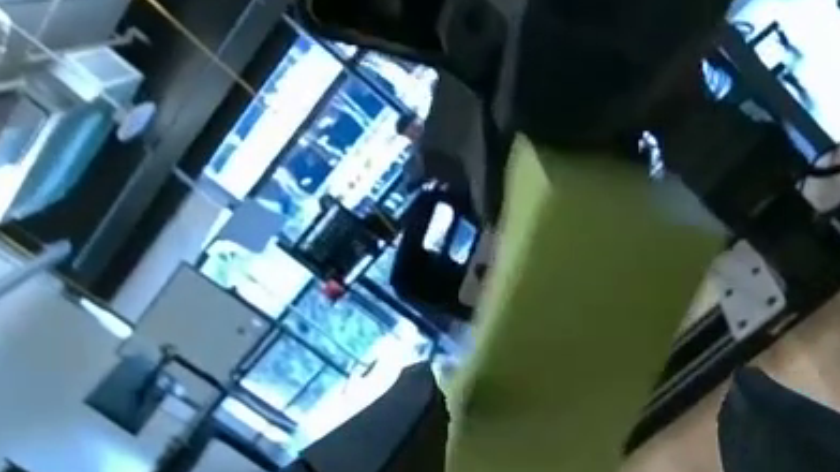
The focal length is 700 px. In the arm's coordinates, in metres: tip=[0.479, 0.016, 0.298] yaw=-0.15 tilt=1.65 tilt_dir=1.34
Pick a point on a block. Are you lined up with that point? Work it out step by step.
Block: pixel (573, 320)
Spot straight below the gripper: (580, 405)
Offset right in the image ≈ 0.009 m
Offset up in the image ≈ 0.001 m
Image right, in the arm's axes = (cos(yaw), sin(yaw)) = (cos(-0.15), sin(-0.15)) = (0.989, -0.149)
Image up, in the arm's axes = (-sin(yaw), cos(yaw)) = (0.149, 0.989)
Move = offset right · image right + offset up · image up = 0.009 · (0.989, -0.149) + 0.001 · (0.149, 0.989) = (0.009, 0.000) m
Target = tip + move = (0.479, 0.016) + (0.009, 0.000) = (0.488, 0.016) m
Distance to move = √(0.009² + 0.000²) = 0.009 m
Lined up (within 0.02 m)? 0.009 < 0.02, so yes
